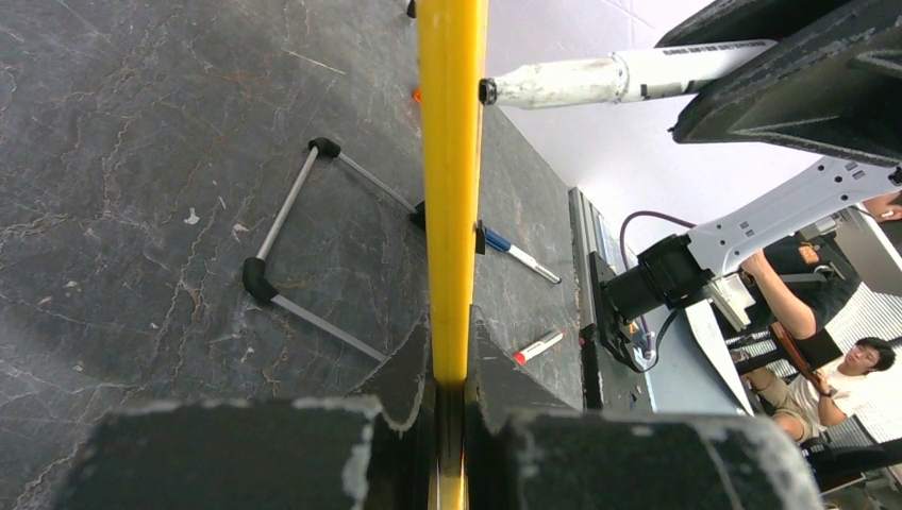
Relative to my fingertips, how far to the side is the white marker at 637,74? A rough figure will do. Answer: 4cm to the right.
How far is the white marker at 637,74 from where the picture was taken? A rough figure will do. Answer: 9cm.
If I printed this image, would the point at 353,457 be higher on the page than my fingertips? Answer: No.
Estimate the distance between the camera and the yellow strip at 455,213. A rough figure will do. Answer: Roughly 6cm.
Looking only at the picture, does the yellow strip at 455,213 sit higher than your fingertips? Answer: Yes.
